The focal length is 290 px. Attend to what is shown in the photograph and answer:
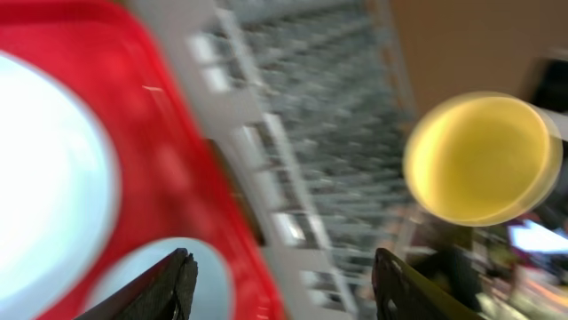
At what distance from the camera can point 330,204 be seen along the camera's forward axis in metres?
0.47

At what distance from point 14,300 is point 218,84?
215 millimetres

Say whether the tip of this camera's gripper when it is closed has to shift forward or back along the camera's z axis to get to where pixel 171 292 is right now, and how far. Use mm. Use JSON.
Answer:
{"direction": "back", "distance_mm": 18}

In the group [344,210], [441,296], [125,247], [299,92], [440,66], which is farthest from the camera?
[440,66]

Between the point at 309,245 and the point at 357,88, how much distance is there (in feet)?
1.23

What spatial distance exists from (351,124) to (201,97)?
1.103 ft

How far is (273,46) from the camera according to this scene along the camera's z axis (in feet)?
1.32

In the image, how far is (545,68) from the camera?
24.4cm

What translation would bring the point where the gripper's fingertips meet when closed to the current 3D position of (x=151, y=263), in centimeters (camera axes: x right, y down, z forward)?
(-10.7, 4.9, 13.7)

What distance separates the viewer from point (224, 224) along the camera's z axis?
32.6 centimetres

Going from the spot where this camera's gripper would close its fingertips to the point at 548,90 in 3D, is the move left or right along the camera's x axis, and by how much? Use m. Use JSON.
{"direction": "right", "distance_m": 0.224}

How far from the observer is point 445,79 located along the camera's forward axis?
27.17 inches

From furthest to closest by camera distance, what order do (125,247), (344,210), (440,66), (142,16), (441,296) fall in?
(440,66) → (344,210) → (142,16) → (125,247) → (441,296)

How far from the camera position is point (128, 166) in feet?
0.83

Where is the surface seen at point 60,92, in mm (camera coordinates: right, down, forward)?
(-161, -49, 205)

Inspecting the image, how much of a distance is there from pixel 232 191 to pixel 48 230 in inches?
6.53

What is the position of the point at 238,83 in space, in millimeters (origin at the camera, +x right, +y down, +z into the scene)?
(-42, -70, 260)

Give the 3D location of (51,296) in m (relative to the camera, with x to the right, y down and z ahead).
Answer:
(-0.156, 0.091, 0.191)

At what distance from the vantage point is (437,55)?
67.6cm

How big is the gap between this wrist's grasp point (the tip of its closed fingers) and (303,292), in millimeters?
301

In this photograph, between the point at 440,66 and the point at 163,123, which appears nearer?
the point at 163,123

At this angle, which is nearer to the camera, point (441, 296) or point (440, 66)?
point (441, 296)

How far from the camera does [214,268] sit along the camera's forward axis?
0.862ft

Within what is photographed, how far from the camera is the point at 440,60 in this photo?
0.68 m

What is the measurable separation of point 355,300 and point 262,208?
15.9 centimetres

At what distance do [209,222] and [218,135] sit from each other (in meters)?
0.09

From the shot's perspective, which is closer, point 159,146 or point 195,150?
point 159,146
